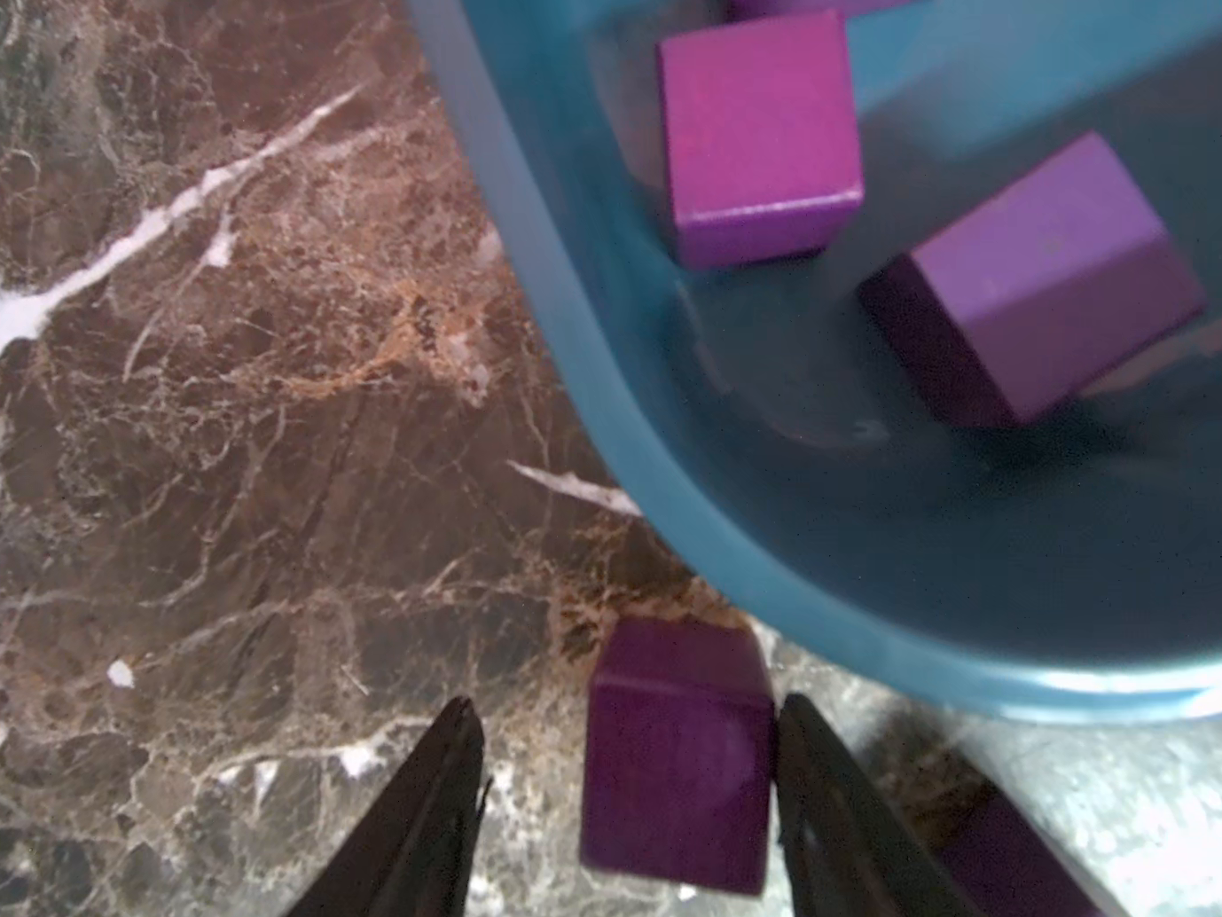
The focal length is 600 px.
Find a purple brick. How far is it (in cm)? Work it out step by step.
Location: (683, 709)
Opposite edges: (586, 748), (772, 761)
Size in pixels = sqrt((772 - 586)^2 + (761 - 748)^2) = 186 px
Real size: about 2.7 cm
Distance from the camera = focal length * real size / size in pixels = 600 * 2.7 / 186 = 8.7 cm
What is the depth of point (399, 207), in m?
0.135
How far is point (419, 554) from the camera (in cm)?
13.0
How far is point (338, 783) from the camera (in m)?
0.130
